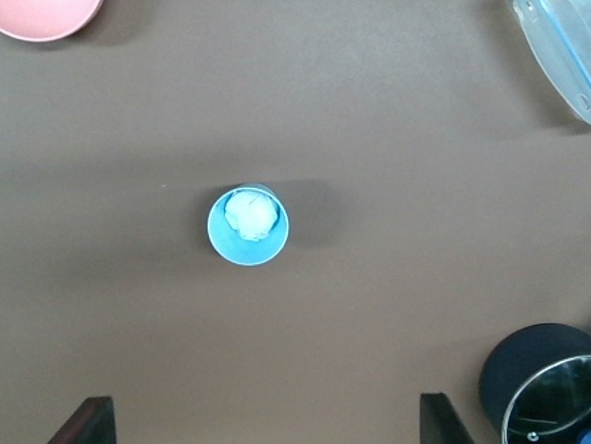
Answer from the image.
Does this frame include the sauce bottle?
no
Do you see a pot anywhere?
yes
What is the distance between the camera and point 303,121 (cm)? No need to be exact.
55 cm
